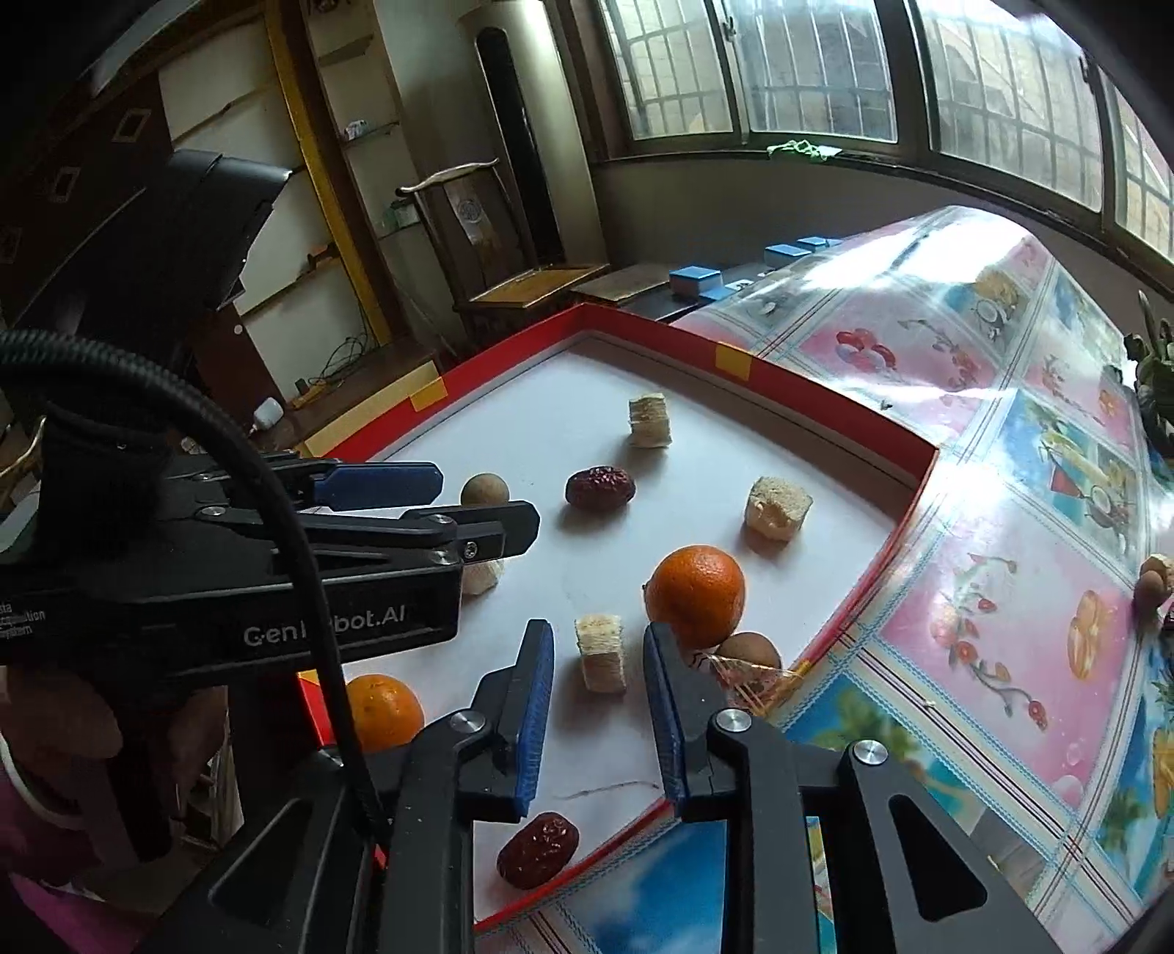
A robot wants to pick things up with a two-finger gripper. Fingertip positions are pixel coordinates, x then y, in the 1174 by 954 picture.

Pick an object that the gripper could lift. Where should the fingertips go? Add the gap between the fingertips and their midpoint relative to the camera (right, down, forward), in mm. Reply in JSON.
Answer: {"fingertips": [[610, 442], [691, 435]], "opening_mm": 41, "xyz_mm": [30, -42, 224]}

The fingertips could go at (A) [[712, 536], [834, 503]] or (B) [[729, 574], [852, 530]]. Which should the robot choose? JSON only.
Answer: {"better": "A", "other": "slips"}

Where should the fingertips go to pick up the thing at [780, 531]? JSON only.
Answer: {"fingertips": [[726, 499], [825, 538]]}

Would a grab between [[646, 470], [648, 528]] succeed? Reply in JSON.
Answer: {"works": false, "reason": "slips"}

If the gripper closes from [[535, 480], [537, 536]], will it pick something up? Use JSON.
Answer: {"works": false, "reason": "misses"}

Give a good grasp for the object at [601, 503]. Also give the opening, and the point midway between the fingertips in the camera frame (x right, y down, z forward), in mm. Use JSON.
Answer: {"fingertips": [[599, 546], [604, 459]], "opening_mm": 54, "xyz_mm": [5, -10, 206]}

